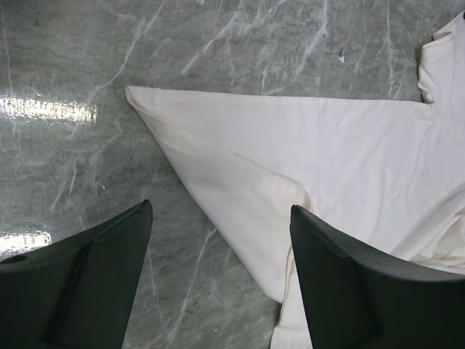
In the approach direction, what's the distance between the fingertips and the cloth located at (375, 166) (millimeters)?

About 166 millimeters.

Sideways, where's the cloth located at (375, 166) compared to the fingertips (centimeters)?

Right 19.2 centimeters.

